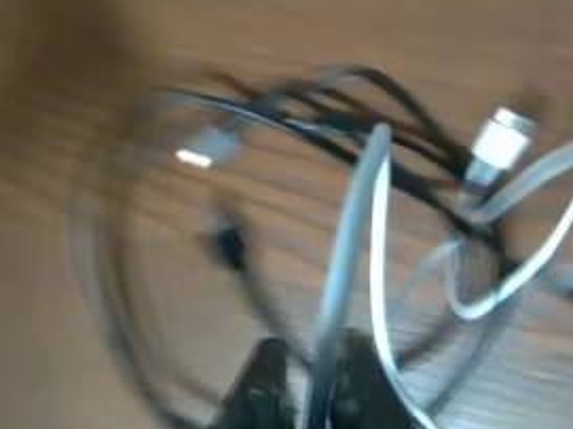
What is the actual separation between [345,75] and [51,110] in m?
0.19

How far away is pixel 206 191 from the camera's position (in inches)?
14.45

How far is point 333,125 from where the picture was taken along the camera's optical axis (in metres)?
0.34

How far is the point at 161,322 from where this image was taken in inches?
14.92

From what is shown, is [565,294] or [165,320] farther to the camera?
[165,320]

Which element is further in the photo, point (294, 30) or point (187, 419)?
point (187, 419)

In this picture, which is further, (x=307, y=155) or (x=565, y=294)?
(x=307, y=155)

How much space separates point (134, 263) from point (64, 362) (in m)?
0.08

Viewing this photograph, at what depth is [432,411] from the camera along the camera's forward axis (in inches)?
12.45

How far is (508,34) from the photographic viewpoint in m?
0.30

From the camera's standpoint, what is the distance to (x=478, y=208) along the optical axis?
0.31 metres

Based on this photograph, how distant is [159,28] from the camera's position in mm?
380

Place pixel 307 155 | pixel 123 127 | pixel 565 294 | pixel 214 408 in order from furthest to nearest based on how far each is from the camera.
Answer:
1. pixel 123 127
2. pixel 214 408
3. pixel 307 155
4. pixel 565 294

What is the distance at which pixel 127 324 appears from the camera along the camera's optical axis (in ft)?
1.27

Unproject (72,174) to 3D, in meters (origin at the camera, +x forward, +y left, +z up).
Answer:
(0.406, 0.126, 0.024)

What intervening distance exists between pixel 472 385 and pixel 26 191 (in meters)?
0.28

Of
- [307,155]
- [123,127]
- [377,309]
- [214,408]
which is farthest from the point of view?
[123,127]

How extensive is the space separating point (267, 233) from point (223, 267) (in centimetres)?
3.1

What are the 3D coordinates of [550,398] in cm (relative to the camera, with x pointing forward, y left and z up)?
(29.4, -11.1, -7.7)

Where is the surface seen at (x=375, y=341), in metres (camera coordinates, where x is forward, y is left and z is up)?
(0.324, -0.041, -0.058)

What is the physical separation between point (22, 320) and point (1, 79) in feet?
0.50

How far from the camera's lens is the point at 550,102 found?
0.29 m

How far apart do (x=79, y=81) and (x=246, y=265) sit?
0.15 m
